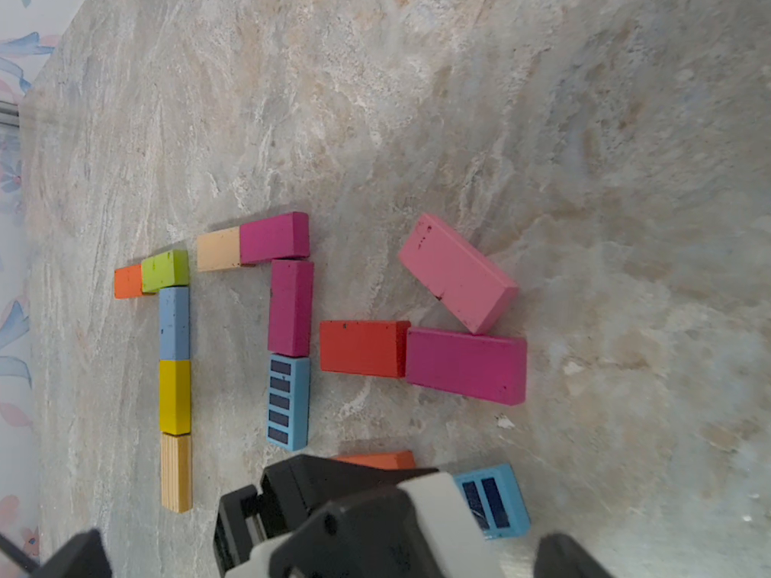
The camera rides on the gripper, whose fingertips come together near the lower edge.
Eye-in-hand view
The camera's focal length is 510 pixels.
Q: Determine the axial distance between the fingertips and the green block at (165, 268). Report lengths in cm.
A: The fingertips would draw even with the green block at (165, 268) after a forward move of 35.7cm.
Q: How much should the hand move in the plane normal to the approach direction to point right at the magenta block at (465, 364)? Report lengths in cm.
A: The alignment correction needed for the magenta block at (465, 364) in the gripper's own frame is 6.7cm right and 6.8cm down.
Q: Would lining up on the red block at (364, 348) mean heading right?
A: yes
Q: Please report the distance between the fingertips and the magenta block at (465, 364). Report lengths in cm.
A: Straight-line range from the fingertips to the magenta block at (465, 364): 17.9cm.
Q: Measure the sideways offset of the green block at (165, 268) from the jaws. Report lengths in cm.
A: The lateral move that lines the hand up with the green block at (165, 268) is 15.3cm left.
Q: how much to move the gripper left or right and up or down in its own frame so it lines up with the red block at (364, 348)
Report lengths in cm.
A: In the gripper's own frame, pointing the fingers straight at the red block at (364, 348) calls for a shift of 1.8cm right and 8.8cm down.
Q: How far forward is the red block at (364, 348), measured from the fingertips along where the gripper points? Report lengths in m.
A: Moving straight along its axis, the tool tip reaches the level of the red block at (364, 348) after 0.193m.
